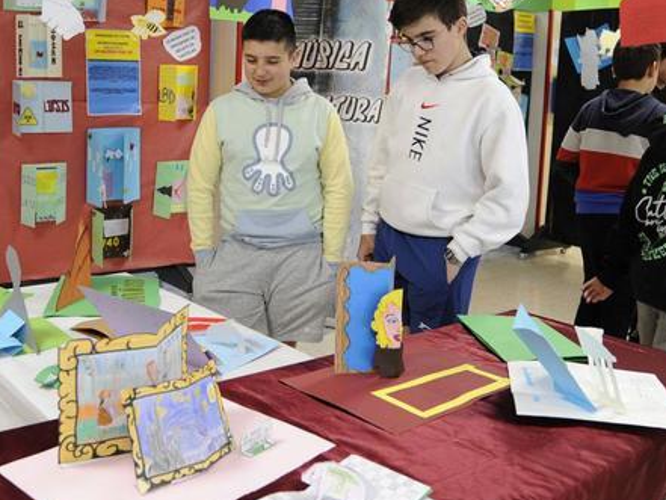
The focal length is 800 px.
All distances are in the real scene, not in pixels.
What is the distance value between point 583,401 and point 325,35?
2.83 metres

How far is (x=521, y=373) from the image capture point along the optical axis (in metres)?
1.52

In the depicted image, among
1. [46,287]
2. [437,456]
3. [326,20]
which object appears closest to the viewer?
[437,456]

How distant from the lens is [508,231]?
2.04 meters

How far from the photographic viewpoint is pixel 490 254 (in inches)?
265

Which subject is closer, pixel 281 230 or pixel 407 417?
pixel 407 417

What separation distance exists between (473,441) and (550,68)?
5784 mm

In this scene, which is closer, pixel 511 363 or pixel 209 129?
pixel 511 363

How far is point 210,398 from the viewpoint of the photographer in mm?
1143

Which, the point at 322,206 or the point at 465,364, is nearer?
the point at 465,364

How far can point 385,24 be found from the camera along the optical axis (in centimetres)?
381

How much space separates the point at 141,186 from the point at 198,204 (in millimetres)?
1834

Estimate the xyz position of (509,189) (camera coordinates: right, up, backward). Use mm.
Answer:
(418, 147, -2010)

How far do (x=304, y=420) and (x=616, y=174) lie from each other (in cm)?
242

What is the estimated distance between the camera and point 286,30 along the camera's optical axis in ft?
7.20

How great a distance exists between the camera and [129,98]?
393cm

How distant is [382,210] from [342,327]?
0.83 metres

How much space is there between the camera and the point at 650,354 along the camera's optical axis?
5.81 feet

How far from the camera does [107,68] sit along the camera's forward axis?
151 inches

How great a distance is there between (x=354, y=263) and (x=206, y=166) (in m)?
1.01

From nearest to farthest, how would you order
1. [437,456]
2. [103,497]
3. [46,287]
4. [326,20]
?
1. [103,497]
2. [437,456]
3. [46,287]
4. [326,20]

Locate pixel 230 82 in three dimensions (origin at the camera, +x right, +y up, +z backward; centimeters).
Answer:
(-54, 88, -414)

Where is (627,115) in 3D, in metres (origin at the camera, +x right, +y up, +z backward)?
(1.11, 0.52, -3.26)
